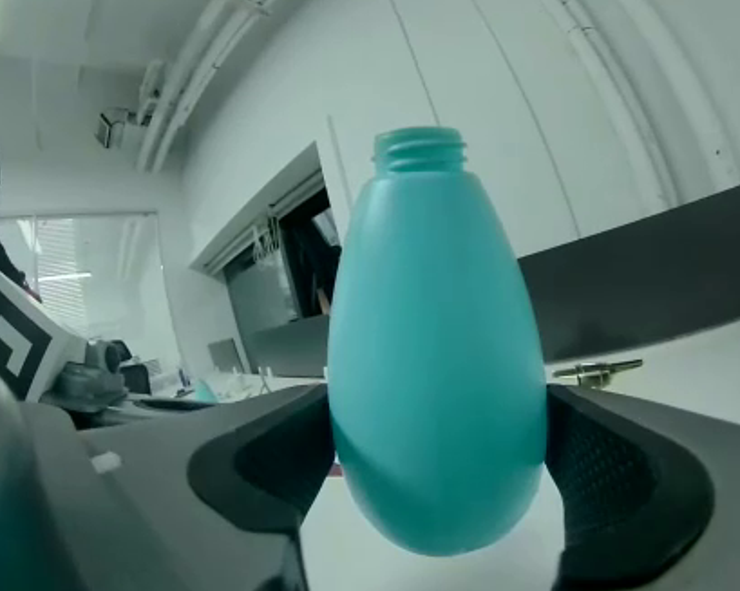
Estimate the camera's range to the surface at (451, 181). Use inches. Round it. ~3 inches
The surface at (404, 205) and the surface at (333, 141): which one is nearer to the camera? The surface at (404, 205)
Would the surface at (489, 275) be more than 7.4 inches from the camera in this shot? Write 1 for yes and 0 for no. 0
